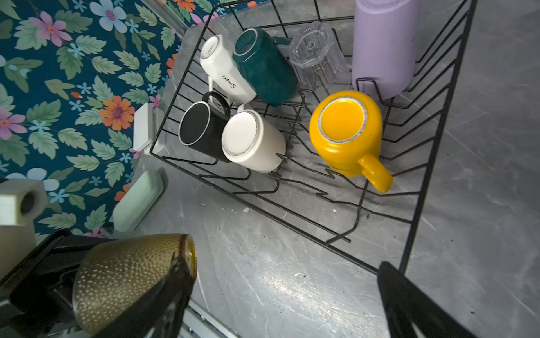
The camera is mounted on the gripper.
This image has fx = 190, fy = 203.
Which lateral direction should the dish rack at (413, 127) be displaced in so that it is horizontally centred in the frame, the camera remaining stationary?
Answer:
left
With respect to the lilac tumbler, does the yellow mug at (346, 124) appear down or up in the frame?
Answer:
down
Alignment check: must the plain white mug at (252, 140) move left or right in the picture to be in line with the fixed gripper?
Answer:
right
